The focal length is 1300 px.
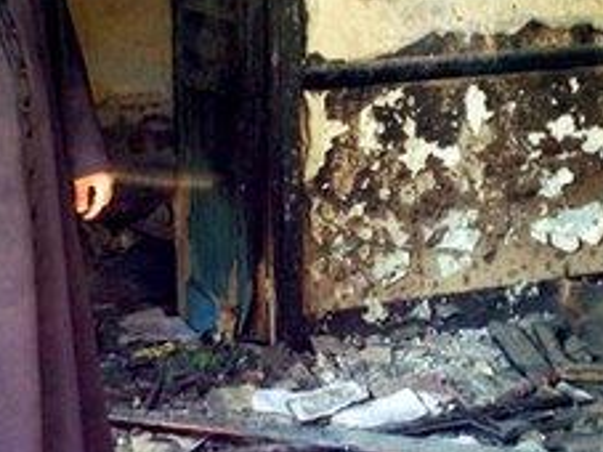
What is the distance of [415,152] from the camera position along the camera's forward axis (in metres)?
4.30

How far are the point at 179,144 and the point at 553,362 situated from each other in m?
1.52

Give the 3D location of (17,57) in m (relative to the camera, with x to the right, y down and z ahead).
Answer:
(-0.58, -0.35, 2.68)

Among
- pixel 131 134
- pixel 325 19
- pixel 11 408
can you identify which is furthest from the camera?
pixel 131 134

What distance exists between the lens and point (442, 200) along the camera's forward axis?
439cm

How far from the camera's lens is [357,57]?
4.15 meters

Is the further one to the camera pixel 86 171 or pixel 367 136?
pixel 367 136

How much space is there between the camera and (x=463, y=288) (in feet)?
14.8

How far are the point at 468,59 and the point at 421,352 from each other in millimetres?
999

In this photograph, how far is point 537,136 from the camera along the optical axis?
443cm

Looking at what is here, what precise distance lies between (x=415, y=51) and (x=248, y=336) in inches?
43.4

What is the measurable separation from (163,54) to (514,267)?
2276mm

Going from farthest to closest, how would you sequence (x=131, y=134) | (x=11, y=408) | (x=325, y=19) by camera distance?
(x=131, y=134), (x=325, y=19), (x=11, y=408)

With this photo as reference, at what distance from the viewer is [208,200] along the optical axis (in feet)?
14.7

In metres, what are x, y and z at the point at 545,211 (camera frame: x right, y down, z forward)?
(0.86, -0.05, 4.52)

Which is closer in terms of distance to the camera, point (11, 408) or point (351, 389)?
point (11, 408)

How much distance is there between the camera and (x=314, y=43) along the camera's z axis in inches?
161

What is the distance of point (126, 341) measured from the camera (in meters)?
4.52

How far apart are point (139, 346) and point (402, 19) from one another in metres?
1.42

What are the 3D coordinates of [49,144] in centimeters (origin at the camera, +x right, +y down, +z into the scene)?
(-54, -17, 280)

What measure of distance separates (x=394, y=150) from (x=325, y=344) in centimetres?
69

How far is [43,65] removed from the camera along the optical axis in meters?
2.80
